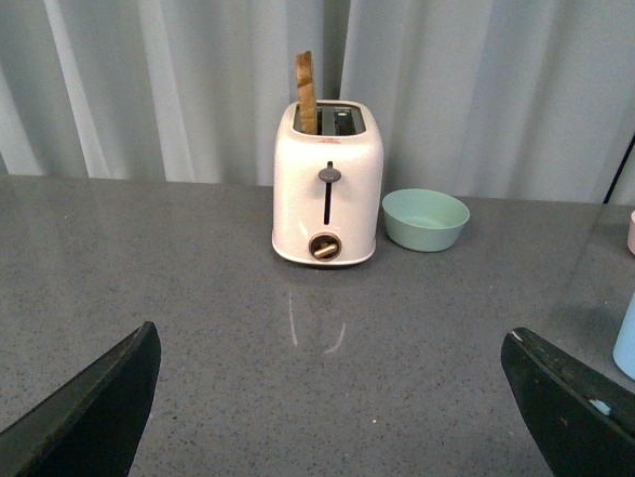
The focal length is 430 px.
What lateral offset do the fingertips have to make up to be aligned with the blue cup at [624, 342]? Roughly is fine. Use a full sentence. The lateral offset of the blue cup at [624, 342] from the gripper fingertips is 31 centimeters right.
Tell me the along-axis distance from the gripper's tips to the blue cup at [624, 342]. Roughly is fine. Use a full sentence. The forward offset of the blue cup at [624, 342] from the gripper's fingertips along the approach axis is 23 centimeters.
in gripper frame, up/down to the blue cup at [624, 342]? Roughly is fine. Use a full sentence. In the wrist view, the vertical jog that puts the tool tip in line with the blue cup at [624, 342] is 21 centimeters down.
